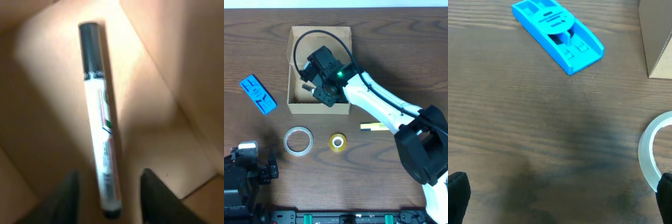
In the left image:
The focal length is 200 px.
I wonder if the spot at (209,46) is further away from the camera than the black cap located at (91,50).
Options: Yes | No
No
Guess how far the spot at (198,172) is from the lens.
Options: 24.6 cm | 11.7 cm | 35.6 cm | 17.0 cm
17.0 cm
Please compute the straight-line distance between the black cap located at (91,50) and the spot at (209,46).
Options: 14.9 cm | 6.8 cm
6.8 cm
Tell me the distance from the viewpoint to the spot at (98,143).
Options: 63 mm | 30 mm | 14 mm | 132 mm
132 mm
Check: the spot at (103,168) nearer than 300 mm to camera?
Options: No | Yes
Yes
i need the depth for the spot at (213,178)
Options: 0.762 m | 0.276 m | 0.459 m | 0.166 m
0.166 m
